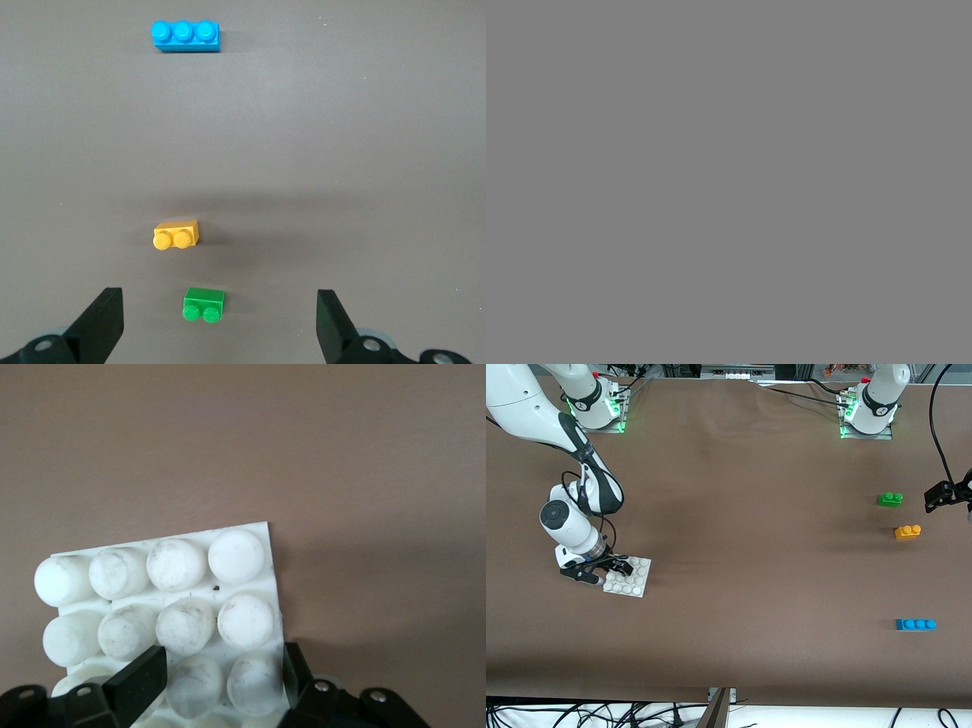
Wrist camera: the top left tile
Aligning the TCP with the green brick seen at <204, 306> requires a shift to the left.
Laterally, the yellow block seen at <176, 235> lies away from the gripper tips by 8.9 cm to the left.
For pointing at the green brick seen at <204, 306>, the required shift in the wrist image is down.
